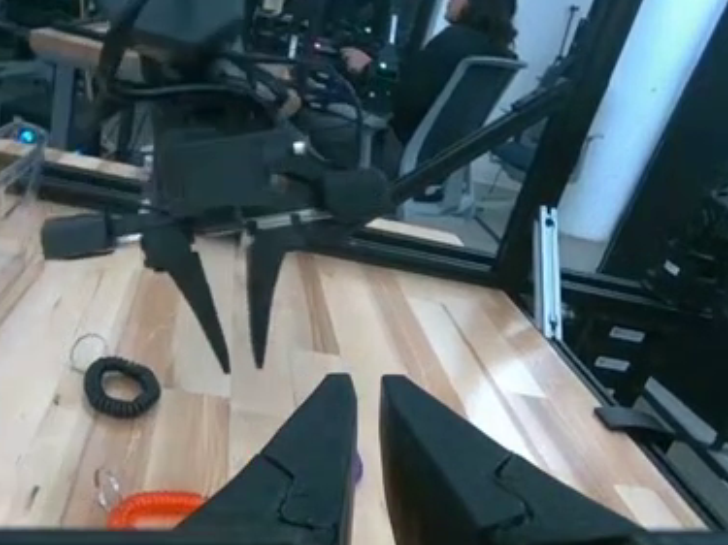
- farther from viewpoint the point at (189,493) vs the point at (546,423): the point at (546,423)
- farther from viewpoint the point at (717,220) vs the point at (299,138): the point at (717,220)
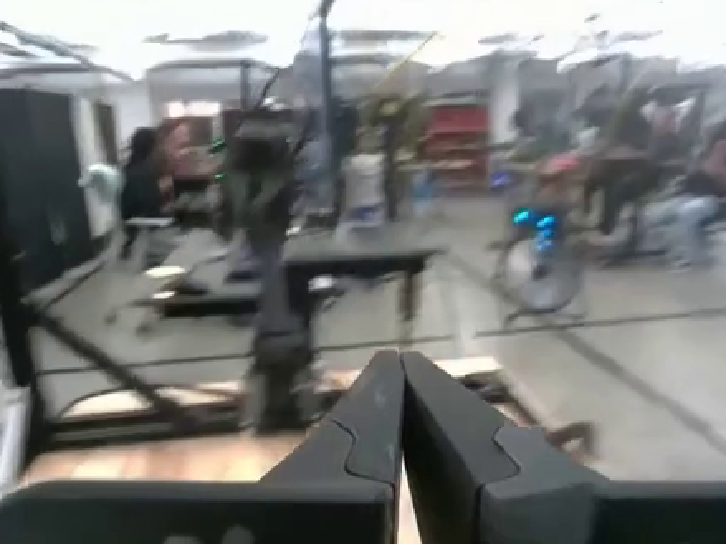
- farther from viewpoint the point at (473,257) vs the point at (607,314): the point at (473,257)
- farther from viewpoint the point at (503,98) vs the point at (324,462): the point at (503,98)
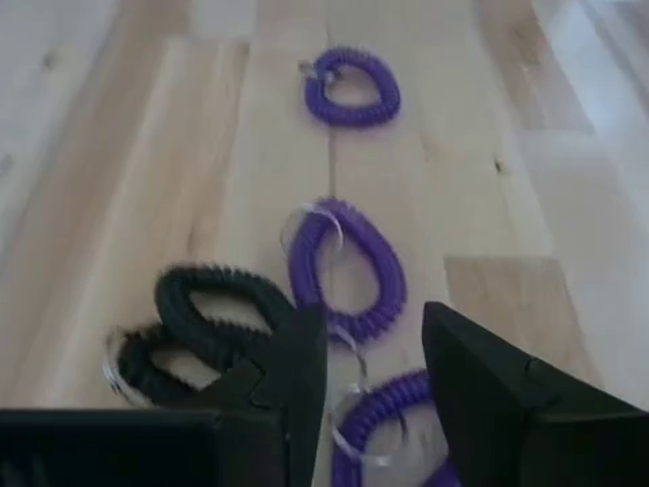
- farther from viewpoint the point at (564,415) vs the point at (641,372): the point at (641,372)
- farther from viewpoint the point at (341,223) vs the point at (409,436): the point at (341,223)
